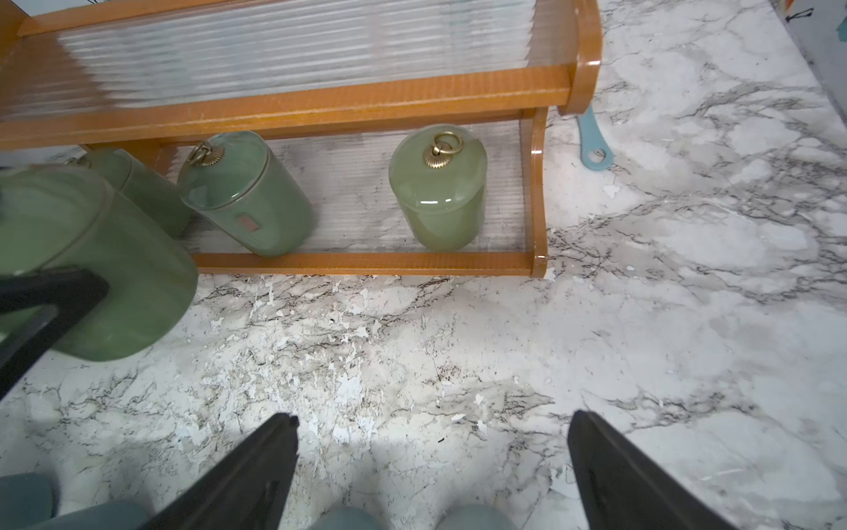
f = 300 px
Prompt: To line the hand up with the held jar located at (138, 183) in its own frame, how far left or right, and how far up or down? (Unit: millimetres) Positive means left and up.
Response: (277, 25)

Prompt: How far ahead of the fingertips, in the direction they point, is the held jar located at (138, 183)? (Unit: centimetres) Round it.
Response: 22

